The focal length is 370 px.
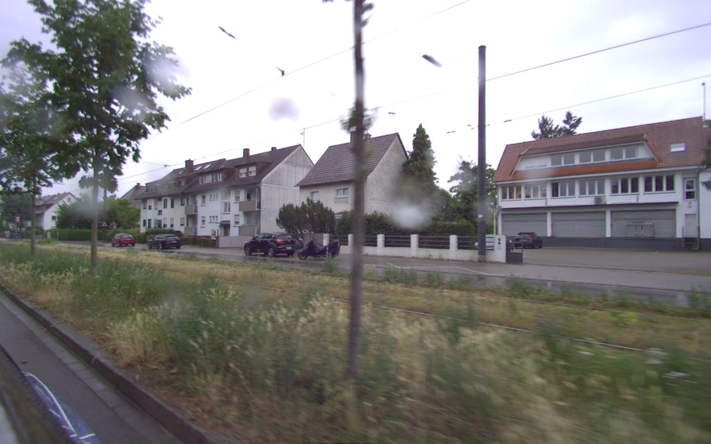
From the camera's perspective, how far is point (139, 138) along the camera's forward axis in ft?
25.3

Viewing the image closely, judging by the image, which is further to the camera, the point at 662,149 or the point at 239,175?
the point at 239,175

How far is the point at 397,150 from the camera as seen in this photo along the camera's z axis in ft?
115

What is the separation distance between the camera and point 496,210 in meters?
19.2

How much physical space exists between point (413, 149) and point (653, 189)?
75.6 ft

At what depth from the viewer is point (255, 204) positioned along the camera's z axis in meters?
40.3

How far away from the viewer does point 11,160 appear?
12080mm

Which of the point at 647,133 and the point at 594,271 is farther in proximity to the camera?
the point at 647,133

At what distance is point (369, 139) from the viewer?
2868mm

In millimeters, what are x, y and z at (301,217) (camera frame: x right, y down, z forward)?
(-3723, -251, 28349)

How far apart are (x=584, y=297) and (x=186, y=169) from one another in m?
58.9

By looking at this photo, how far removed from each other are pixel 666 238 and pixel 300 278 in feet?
123

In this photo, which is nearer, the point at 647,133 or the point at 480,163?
the point at 480,163

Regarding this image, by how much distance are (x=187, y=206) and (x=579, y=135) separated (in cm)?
4996

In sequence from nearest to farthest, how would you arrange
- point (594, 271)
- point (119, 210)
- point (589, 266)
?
1. point (594, 271)
2. point (589, 266)
3. point (119, 210)

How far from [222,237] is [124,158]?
36.8 meters

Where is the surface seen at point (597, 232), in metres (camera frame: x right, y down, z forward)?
(25.36, 1.17, 37.79)

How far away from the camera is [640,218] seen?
35.6 meters

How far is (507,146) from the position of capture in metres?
47.7

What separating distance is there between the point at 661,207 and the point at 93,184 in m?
43.4

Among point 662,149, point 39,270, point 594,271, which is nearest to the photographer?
point 39,270

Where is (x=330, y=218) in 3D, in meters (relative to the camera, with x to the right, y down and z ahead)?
(-1.50, -0.17, 28.76)

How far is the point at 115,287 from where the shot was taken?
7286 millimetres
